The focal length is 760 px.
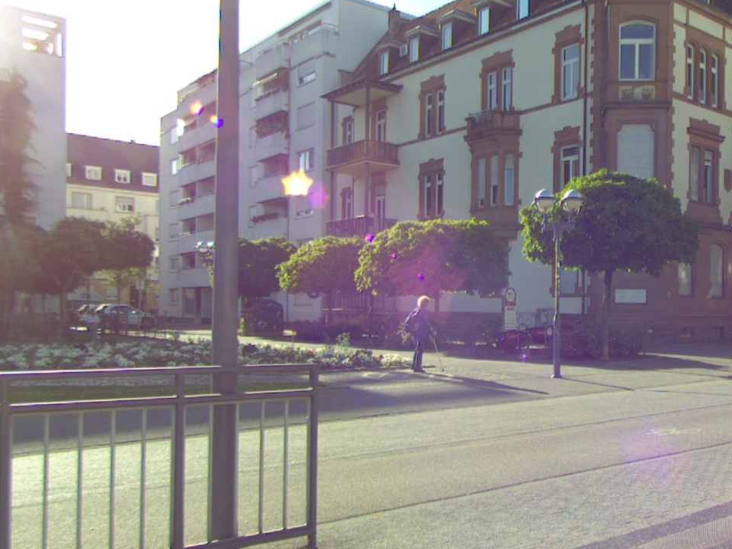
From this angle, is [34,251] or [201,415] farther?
[34,251]

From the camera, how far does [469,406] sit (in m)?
11.2

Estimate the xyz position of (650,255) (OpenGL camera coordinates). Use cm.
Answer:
(811, 53, -2088)

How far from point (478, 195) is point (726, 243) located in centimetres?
1112

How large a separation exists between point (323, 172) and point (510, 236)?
17.7 metres

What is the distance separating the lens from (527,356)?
70.8 ft

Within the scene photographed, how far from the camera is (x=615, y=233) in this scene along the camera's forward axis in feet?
61.7

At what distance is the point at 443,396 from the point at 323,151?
122ft

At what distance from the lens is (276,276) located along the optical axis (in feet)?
132

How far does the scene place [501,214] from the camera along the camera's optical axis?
3317 centimetres

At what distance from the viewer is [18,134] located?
4843 centimetres

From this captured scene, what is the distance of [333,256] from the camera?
109 ft

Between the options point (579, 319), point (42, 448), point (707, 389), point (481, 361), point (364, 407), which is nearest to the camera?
point (42, 448)

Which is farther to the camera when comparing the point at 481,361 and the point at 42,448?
the point at 481,361

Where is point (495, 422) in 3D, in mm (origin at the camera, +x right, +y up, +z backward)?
(1580, -1729, -9074)

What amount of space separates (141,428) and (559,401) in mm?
5917

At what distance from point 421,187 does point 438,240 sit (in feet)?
46.3

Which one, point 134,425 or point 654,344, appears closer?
point 134,425

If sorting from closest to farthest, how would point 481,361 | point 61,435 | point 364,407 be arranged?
point 61,435, point 364,407, point 481,361

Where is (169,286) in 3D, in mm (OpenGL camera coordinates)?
(-17038, -1080, -70670)

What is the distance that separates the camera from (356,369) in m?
16.7

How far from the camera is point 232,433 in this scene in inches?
362

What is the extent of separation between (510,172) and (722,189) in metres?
10.7
